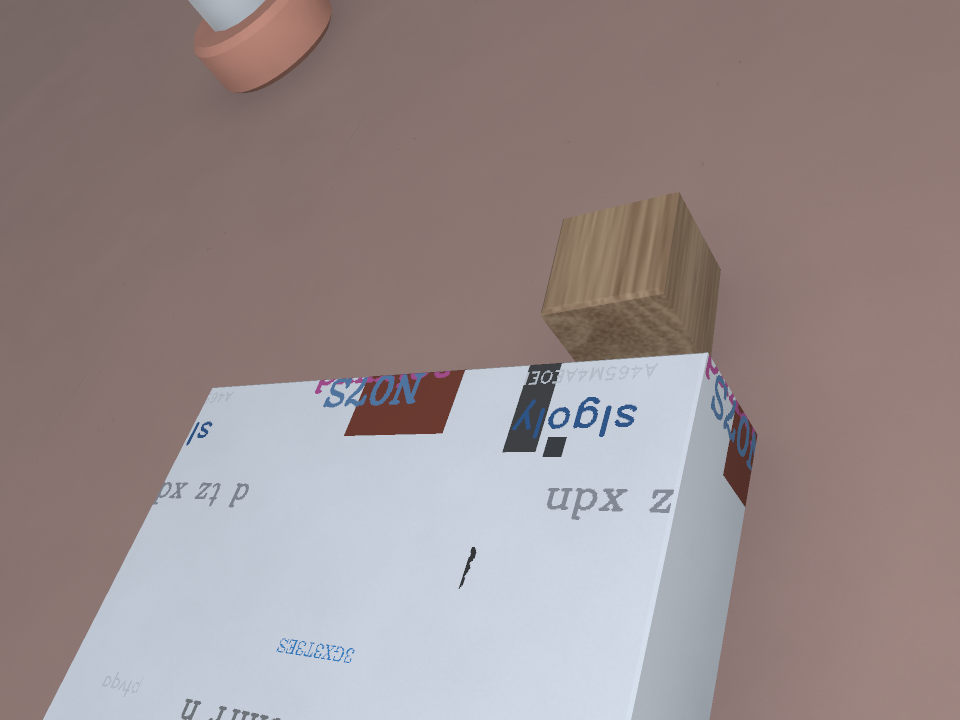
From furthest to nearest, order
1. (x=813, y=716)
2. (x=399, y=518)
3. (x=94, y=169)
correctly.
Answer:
(x=94, y=169) → (x=399, y=518) → (x=813, y=716)

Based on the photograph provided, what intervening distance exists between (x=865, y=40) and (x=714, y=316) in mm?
119

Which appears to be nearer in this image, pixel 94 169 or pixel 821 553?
pixel 821 553

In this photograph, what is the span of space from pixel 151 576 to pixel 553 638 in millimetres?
141

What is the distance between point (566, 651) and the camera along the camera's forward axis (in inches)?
7.99

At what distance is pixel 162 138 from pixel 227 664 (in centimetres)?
43.8

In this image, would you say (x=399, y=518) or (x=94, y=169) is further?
(x=94, y=169)

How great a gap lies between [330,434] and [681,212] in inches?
4.72

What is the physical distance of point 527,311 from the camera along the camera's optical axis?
333 mm

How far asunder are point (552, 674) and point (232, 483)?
13.4 centimetres

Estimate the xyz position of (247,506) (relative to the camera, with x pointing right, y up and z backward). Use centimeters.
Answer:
(-6.9, -4.3, -28.6)

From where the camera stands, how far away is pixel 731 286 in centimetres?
29.2

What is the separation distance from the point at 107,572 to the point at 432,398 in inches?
6.95

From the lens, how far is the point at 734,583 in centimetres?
23.6

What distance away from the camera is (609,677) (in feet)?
0.638

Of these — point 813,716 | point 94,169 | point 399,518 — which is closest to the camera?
point 813,716

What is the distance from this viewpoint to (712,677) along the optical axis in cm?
22.1

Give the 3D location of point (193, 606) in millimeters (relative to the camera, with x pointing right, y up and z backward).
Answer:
(-80, -69, -272)

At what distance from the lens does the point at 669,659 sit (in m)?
0.204

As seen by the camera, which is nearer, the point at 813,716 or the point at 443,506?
the point at 813,716

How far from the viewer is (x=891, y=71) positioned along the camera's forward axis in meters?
0.311

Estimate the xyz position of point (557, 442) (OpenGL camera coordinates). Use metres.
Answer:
(0.019, -0.020, -0.238)

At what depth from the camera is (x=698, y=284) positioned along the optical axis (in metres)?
0.278
